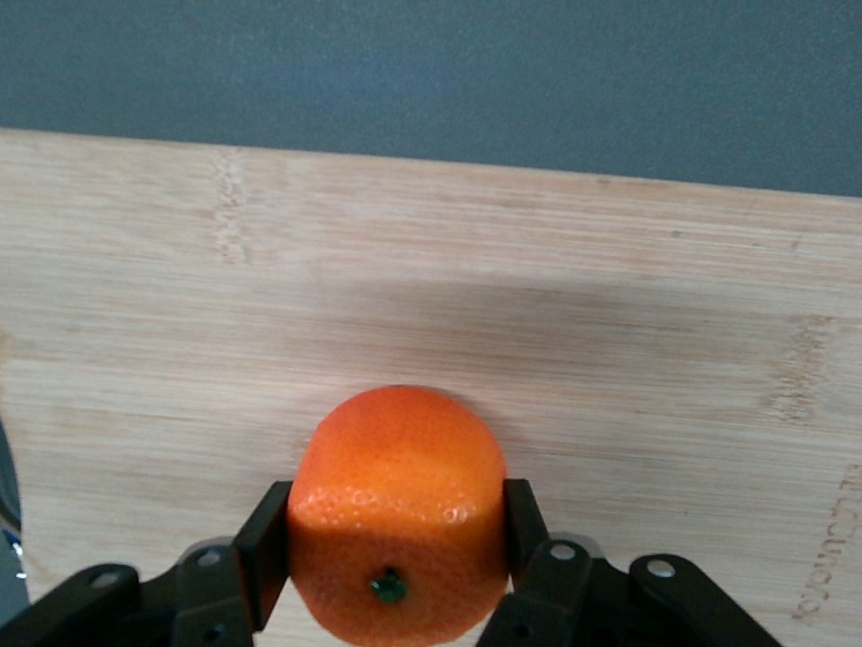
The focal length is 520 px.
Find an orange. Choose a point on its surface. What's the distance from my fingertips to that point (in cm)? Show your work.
Where the fingertips would meet: pixel (402, 526), depth: about 16.4 cm
Orange: pixel (396, 533), depth: about 12.9 cm
Forward = object depth - fingertip depth = 12.9 - 16.4 = -3.5 cm
Right of the fingertips: about 0.1 cm
Down from the fingertips: about -1.2 cm
Total distance = sqrt(forward^2 + right^2 + down^2) = sqrt((-3.5)^2 + 0.1^2 + (-1.2)^2) = 3.7 cm
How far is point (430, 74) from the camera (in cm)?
15.7
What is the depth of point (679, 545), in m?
0.186
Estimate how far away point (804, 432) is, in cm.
17.1
